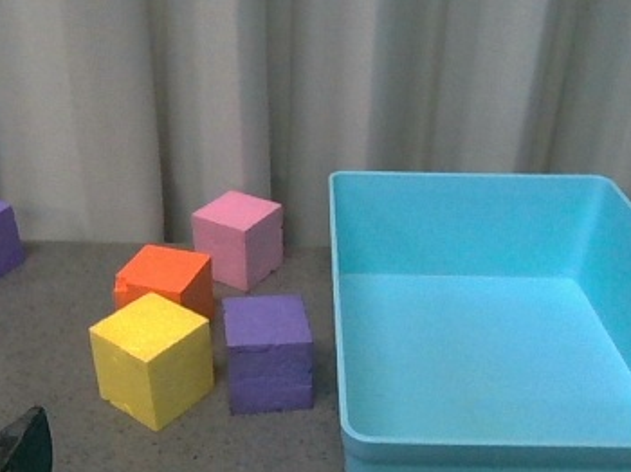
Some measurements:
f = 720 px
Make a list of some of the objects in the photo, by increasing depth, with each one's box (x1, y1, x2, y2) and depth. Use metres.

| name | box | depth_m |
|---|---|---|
| yellow cube | [90, 294, 215, 431] | 0.466 |
| purple cube | [222, 295, 314, 414] | 0.479 |
| orange cube | [114, 245, 215, 319] | 0.554 |
| pink cube | [191, 191, 283, 292] | 0.628 |

